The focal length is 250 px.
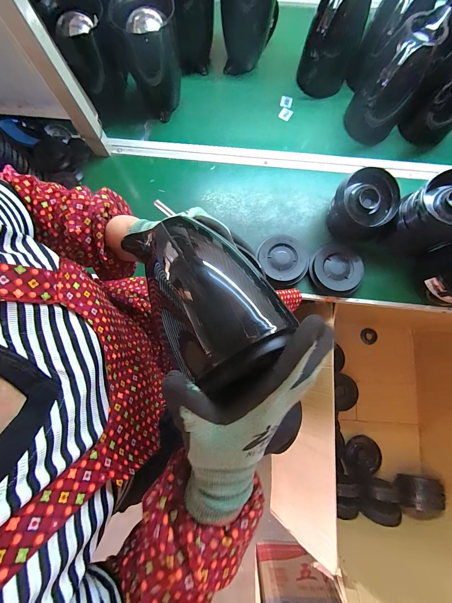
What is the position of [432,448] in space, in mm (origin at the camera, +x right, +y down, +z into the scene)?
(700, 499, 832)

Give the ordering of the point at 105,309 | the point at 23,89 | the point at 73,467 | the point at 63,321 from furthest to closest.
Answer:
1. the point at 23,89
2. the point at 105,309
3. the point at 63,321
4. the point at 73,467

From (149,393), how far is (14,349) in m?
0.162

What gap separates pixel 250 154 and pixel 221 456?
669mm

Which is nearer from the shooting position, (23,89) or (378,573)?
(23,89)

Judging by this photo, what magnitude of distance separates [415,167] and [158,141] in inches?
26.31

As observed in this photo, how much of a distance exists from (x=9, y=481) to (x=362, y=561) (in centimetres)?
91.5

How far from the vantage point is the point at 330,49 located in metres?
0.614

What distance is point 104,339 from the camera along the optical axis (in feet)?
0.933

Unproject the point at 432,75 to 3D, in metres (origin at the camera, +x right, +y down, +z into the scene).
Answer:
(0.445, -0.486, 0.527)

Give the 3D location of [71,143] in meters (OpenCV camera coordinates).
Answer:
(-0.393, -0.403, 0.624)

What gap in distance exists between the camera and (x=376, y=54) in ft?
1.839

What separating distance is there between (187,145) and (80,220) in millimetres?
440

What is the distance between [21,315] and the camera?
0.746 feet

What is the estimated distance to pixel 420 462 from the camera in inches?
32.92

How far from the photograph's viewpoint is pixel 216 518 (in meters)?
0.210

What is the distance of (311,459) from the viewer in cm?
58.9

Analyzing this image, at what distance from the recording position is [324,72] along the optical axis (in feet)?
2.114

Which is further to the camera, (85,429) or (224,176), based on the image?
(224,176)

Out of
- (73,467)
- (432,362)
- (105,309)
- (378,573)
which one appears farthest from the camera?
(432,362)

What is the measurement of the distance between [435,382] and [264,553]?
39.56 inches

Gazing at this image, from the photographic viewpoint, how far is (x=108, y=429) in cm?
25.2

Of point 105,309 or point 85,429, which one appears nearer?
point 85,429
